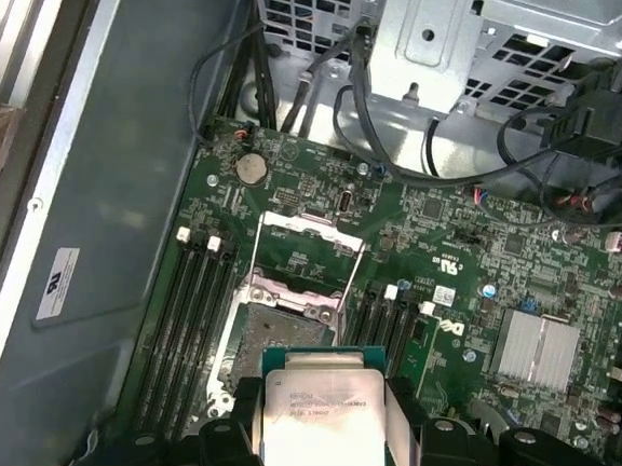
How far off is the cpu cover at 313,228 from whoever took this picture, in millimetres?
280 millimetres
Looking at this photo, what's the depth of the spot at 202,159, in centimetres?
29 centimetres
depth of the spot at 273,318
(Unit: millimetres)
278 millimetres
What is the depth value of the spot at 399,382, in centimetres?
15 centimetres
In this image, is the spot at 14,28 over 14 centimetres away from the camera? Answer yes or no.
Yes
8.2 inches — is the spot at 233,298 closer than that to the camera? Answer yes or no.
No
